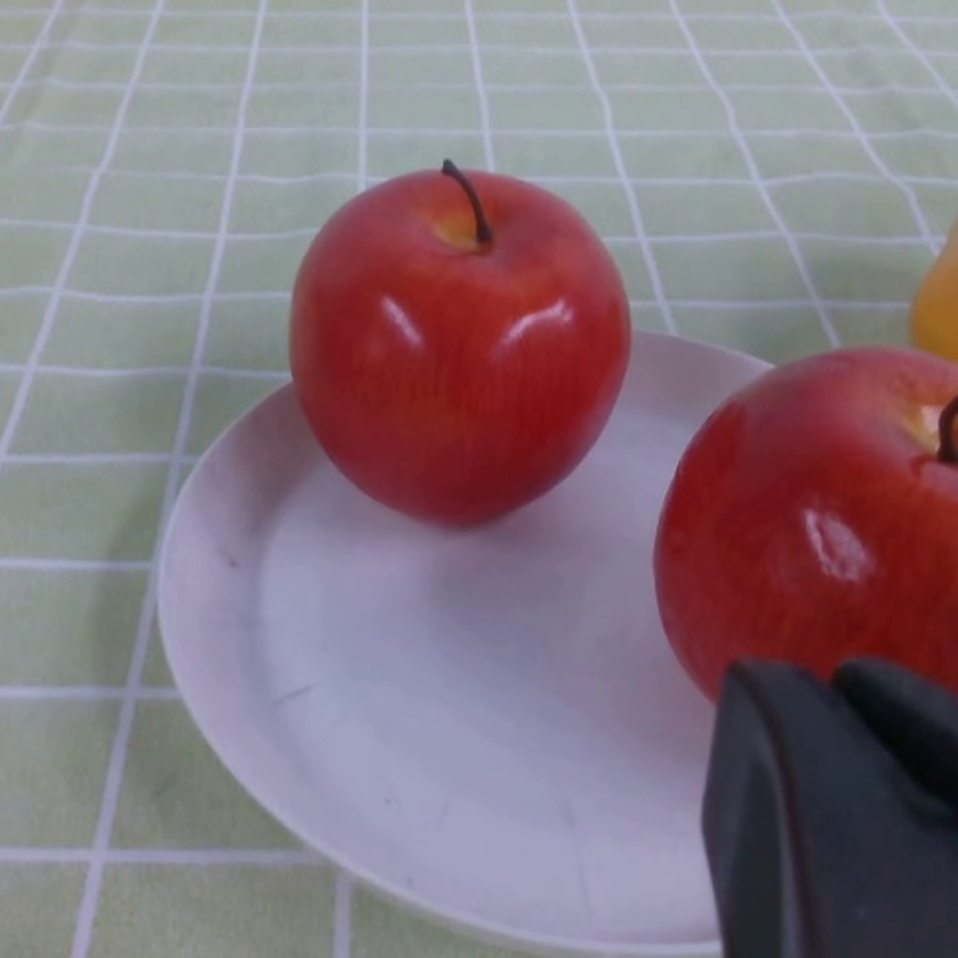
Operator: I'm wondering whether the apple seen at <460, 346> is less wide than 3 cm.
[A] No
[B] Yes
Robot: [A]
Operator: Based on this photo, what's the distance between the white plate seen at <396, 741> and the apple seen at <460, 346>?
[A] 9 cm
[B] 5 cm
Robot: [A]
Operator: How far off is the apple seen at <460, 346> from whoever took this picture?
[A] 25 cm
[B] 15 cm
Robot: [A]
